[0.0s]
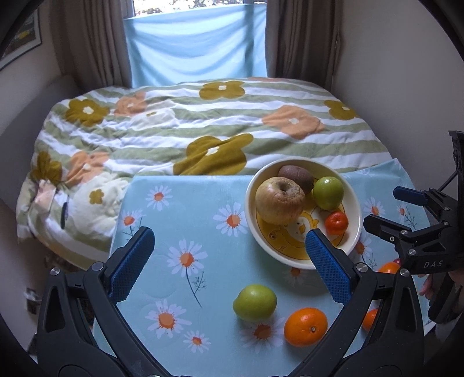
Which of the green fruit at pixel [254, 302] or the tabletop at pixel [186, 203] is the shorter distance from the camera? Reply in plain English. That's the green fruit.
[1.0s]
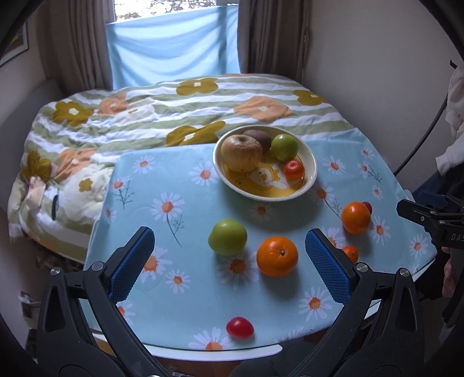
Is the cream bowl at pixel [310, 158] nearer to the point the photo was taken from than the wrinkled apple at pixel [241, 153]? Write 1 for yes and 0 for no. 0
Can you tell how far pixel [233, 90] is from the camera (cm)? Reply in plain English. Roughly 96.8 centimeters.
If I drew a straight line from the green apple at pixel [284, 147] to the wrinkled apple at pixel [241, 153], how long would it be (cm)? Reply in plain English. That's roughly 9.3 centimeters.
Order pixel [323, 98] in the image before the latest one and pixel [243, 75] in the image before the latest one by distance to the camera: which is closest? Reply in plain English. Pixel [323, 98] in the image before the latest one, I think.
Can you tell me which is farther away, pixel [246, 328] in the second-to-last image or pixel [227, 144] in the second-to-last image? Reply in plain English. It's pixel [227, 144] in the second-to-last image.
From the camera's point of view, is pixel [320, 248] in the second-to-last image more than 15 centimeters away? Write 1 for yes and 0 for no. 0
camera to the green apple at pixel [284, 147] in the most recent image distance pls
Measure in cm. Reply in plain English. The camera is 32.3 centimeters from the green apple at pixel [284, 147] in the most recent image.
